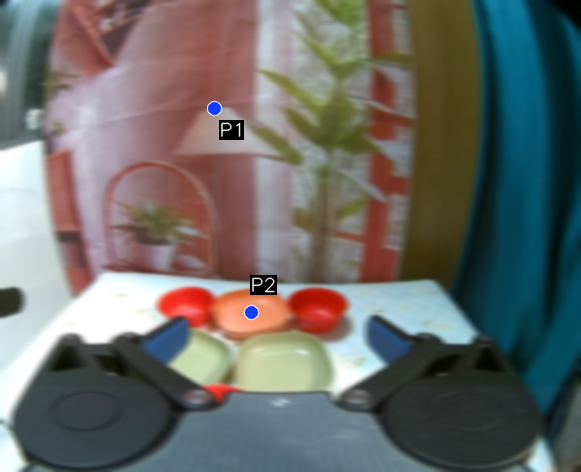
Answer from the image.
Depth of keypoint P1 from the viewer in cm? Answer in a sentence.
The depth at keypoint P1 is 61.6 cm.
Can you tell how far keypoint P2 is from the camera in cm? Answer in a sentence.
Seen from the camera, keypoint P2 lies at a depth of 56.9 cm.
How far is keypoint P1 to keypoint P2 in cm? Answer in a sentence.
From keypoint P1 to keypoint P2 it is 51.4 cm.
